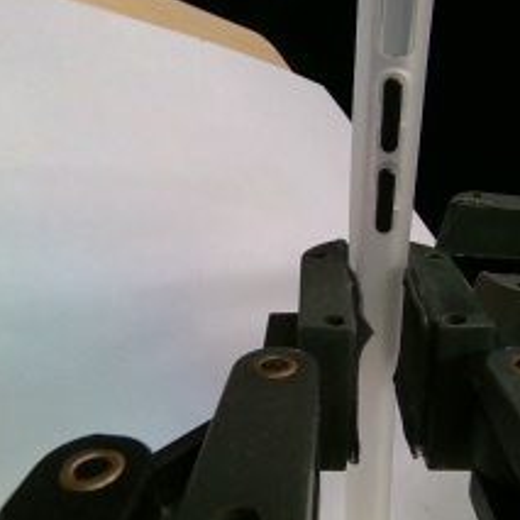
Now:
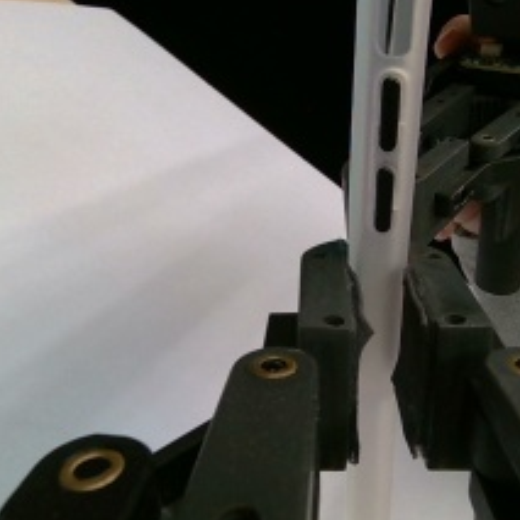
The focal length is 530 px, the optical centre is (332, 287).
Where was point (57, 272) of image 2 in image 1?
[239, 294]
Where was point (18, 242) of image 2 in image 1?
[216, 257]
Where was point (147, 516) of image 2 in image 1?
on the gripper
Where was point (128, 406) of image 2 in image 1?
hidden
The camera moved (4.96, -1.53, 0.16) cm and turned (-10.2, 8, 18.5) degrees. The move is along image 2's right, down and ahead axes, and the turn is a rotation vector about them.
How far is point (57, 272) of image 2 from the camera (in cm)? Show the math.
Same point in image 1: (239, 294)
Lens distortion: small
Without the rotation = (239, 294) rotated by (10.2, -8, -18.5) degrees = (152, 242)
Parallax in x = 152 - 57 = 95 px
Pixels from centre = 152 - 332 = -180 px
Depth = (focal length * move right - pixels from centre * move ahead) / parallax = (530 * 4.96 - (-180) * 0.16) / 95 = (2628.8 - (-28.8)) / 95 = 2657.6 / 95 = 28.0 cm
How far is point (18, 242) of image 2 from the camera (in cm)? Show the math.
Same point in image 1: (216, 257)
Lens distortion: small
Without the rotation = (216, 257) rotated by (10.2, -8, -18.5) degrees = (114, 212)
Parallax in x = 114 - 18 = 96 px
Pixels from centre = 114 - 332 = -218 px
Depth = (focal length * move right - pixels from centre * move ahead) / parallax = (530 * 4.96 - (-218) * 0.16) / 96 = (2628.8 - (-34.88)) / 96 = 2663.68 / 96 = 27.7 cm
